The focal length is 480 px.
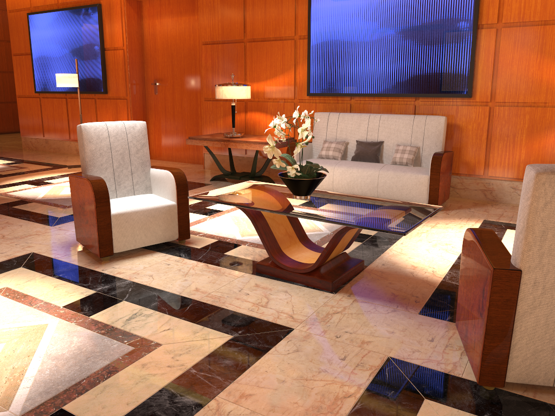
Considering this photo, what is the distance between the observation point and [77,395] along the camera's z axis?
1962mm

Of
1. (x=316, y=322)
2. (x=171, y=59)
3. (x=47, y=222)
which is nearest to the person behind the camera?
(x=316, y=322)

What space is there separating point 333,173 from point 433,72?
157 cm

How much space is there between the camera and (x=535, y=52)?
4836 mm

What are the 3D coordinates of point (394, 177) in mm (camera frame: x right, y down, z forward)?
(1230, -114, 5058)

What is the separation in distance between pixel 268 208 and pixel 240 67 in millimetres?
4138

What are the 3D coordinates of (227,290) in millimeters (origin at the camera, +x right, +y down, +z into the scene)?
(-312, 630, 2984)

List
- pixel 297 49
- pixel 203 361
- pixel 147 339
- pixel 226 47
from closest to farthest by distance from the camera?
pixel 203 361 < pixel 147 339 < pixel 297 49 < pixel 226 47

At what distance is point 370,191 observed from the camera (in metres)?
5.22

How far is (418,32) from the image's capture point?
5341 millimetres

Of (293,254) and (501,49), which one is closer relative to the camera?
(293,254)

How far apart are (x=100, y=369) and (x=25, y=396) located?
1.00ft

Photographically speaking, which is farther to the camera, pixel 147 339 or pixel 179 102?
pixel 179 102

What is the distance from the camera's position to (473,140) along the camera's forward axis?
529 centimetres

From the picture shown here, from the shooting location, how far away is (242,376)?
2088 mm

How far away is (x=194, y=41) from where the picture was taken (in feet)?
24.6

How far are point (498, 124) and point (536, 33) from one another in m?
0.95

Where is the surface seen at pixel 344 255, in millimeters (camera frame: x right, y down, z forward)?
(464, 462, 3303)

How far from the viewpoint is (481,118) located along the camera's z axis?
5205 millimetres

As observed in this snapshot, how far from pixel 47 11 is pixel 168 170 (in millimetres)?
6493

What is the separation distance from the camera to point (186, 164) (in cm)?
791

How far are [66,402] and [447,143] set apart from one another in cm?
468

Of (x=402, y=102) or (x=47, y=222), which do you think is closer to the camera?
(x=47, y=222)
